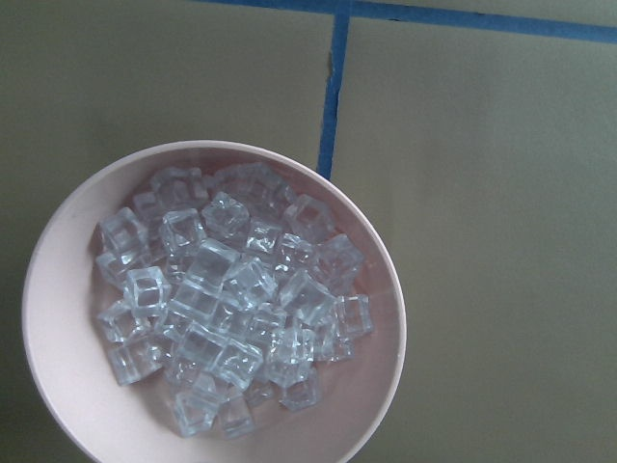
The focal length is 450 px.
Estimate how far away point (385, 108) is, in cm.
30.5
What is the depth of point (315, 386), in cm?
29.2
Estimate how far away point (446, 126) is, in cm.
30.5
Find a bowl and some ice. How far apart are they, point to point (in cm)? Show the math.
Bowl: at (117, 423), depth ≈ 26.8 cm
Ice: at (309, 219), depth ≈ 26.7 cm
Difference across the image ≈ 16.9 cm
Depth difference = 26.8 - 26.7 = 0.1 cm
Distance = √(difference across the image² + depth difference²) = √(16.9² + 0.1²) = 16.9 cm
